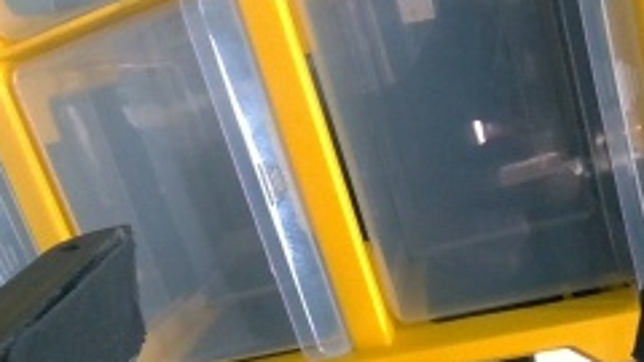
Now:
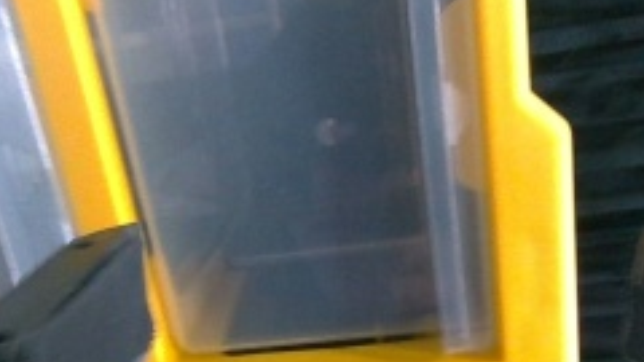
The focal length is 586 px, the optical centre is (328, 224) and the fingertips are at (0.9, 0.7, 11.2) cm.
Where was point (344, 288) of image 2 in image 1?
[525, 259]
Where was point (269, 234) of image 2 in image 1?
[445, 225]
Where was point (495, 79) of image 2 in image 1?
out of view
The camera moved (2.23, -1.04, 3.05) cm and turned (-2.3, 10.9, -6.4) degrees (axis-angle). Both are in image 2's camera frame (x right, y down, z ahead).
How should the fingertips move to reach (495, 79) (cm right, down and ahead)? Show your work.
In image 1: out of view, so can't triangulate
Depth by eye: about 11.7 cm
Right of the camera = (x - centre x) * depth / focal length = (495 - 328) * 11.7 / 586 = 3.3 cm
Down from the camera = (y - centre y) * depth / focal length = (79 - 224) * 11.7 / 586 = -2.9 cm
From the fingertips = (right, down, depth) - fingertips = (3.3, -2.9, 11.7) - (0.9, 0.7, 11.2) = (2.4, -3.6, 0.5) cm
Is that point where the fingertips would close? no
